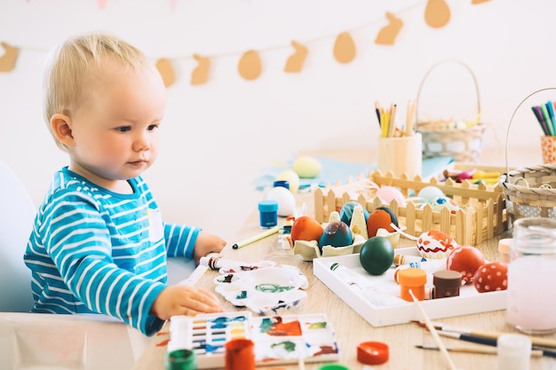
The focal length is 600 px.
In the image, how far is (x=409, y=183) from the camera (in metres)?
1.31

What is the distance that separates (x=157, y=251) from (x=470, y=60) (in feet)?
4.49

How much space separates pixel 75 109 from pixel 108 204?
0.17m

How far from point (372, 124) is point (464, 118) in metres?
0.33

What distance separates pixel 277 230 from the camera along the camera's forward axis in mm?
1153

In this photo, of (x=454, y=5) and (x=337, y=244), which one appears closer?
(x=337, y=244)

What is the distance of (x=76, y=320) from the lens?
84 centimetres

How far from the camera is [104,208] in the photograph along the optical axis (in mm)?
993

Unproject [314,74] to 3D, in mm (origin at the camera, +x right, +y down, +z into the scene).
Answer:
(136, -409, 2219)

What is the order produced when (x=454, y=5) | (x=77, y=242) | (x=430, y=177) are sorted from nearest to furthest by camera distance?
(x=77, y=242), (x=430, y=177), (x=454, y=5)

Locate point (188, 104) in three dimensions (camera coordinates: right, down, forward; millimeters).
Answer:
(-348, -315, 2348)

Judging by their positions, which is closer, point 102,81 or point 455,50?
point 102,81

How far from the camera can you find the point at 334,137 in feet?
7.34

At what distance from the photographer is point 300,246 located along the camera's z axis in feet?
3.11

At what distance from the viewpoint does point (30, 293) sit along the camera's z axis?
108 centimetres

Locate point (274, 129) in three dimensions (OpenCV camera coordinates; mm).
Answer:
(-15, -214, 2305)

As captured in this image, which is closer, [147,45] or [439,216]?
[439,216]

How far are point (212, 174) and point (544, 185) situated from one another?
1485mm

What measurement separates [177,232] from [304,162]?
0.59 m

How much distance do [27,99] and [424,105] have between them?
5.12ft

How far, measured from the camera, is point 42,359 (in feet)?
2.80

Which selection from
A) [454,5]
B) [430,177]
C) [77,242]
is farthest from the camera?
[454,5]

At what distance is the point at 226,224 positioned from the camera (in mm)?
2396
